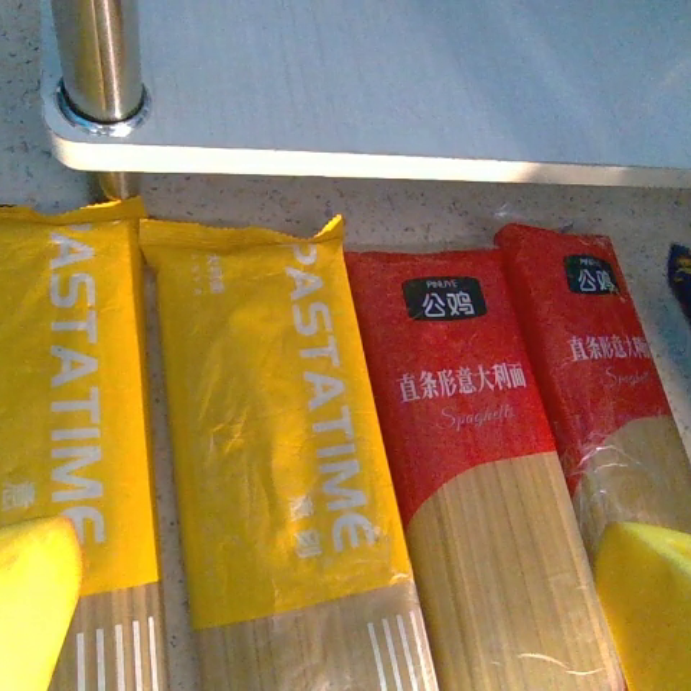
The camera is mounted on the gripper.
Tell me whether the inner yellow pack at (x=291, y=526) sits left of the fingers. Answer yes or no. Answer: yes
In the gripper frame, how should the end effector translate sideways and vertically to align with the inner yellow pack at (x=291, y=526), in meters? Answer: left by 0.016 meters; down by 0.078 meters
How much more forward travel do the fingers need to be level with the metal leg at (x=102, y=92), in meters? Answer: 0.127 meters
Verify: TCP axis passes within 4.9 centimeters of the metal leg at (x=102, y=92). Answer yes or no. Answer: no
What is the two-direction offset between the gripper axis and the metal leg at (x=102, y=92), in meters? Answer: left by 0.076 meters; up by 0.064 meters
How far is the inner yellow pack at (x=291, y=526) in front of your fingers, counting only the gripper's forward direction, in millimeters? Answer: 83 millimeters
